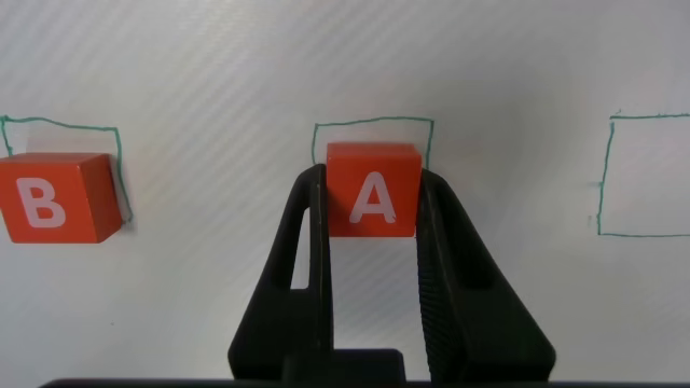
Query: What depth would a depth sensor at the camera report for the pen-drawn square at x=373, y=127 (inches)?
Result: 4.8
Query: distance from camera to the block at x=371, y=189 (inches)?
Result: 4.3
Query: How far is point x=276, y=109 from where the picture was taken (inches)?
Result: 4.7
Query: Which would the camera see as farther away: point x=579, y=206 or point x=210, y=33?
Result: point x=579, y=206
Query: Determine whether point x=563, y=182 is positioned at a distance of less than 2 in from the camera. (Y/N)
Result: N
